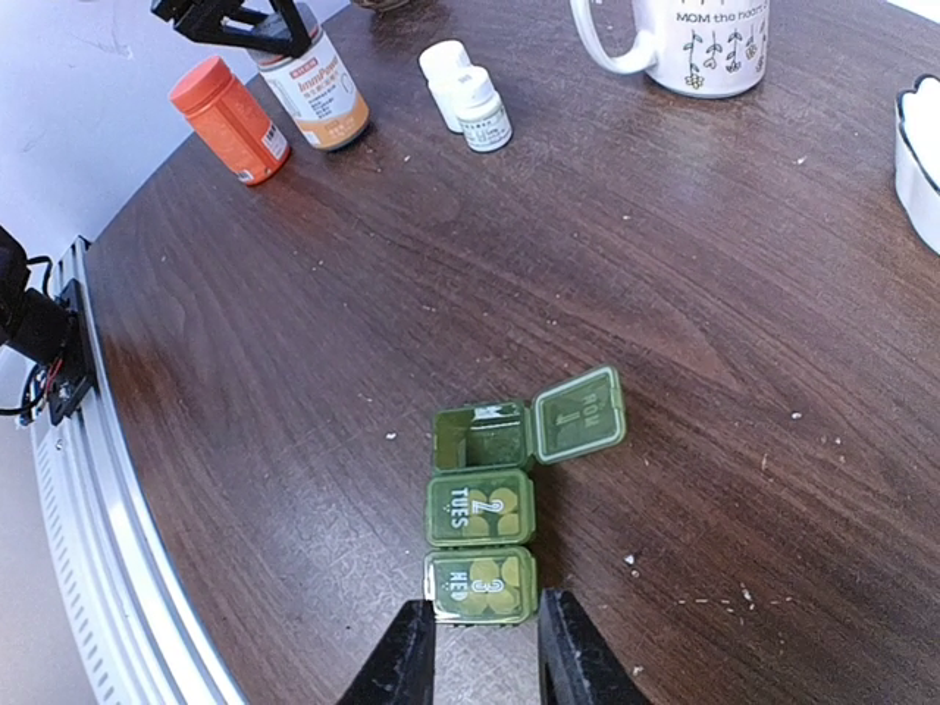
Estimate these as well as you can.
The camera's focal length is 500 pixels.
Q1. If my eyes are on the small white bottle located at column 475, row 99 and I'm where the camera is, should I glance right or left to spot the mug?
A1. right

Q2. Suppose the image is cut in two down the middle and only the left piece is saved. Is the mug in the saved piece?
A2. no

